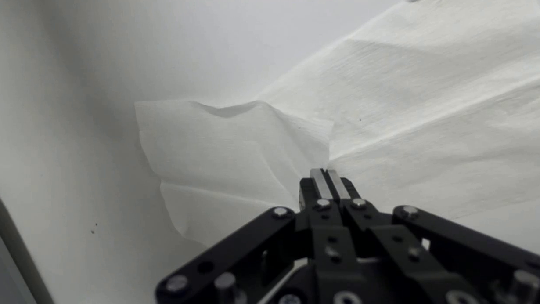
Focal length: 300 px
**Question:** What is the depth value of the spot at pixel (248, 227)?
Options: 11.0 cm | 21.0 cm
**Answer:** 11.0 cm

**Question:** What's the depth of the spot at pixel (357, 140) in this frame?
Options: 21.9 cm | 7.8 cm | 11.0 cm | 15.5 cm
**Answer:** 21.9 cm

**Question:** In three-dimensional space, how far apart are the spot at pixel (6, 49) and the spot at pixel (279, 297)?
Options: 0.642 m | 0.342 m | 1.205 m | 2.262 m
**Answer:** 0.342 m

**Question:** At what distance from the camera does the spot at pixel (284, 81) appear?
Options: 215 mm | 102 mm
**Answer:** 215 mm

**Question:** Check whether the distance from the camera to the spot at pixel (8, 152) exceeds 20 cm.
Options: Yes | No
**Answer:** Yes

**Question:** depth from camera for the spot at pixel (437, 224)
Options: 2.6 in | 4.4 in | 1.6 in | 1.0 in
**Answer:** 4.4 in

